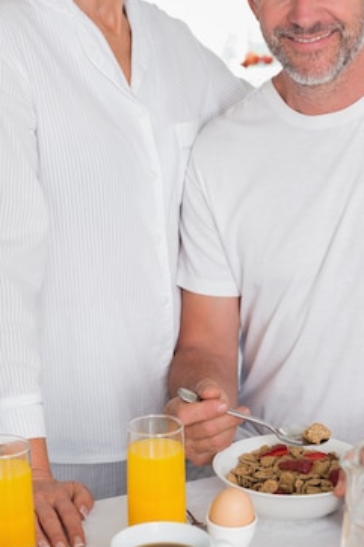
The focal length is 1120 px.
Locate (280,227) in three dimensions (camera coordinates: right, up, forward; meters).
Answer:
(0.16, 0.08, 1.85)

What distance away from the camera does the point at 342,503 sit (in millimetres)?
1418

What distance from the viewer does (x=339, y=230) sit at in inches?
70.5

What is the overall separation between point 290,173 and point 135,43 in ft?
1.16

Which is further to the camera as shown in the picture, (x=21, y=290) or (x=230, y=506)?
(x=21, y=290)

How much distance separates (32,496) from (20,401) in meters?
0.30

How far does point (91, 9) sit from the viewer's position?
6.19 ft

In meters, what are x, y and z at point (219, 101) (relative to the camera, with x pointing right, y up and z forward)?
(0.07, 0.32, 2.06)

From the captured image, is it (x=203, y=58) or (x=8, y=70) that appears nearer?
(x=8, y=70)

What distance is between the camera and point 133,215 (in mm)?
1800

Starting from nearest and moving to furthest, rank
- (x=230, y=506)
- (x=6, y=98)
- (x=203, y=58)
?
1. (x=230, y=506)
2. (x=6, y=98)
3. (x=203, y=58)

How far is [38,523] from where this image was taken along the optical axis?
4.64ft

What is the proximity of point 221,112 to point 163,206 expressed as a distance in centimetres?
29

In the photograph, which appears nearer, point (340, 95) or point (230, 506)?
point (230, 506)

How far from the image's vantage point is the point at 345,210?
180cm

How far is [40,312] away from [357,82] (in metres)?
0.64

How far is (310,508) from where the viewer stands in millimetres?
1395

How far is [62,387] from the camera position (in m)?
1.82

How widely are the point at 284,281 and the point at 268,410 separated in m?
0.22

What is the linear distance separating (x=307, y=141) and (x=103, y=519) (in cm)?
74

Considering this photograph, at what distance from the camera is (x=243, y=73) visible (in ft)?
18.7

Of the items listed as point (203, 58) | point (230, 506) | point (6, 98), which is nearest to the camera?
point (230, 506)

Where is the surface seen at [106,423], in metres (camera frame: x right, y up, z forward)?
(-0.12, -0.25, 1.86)
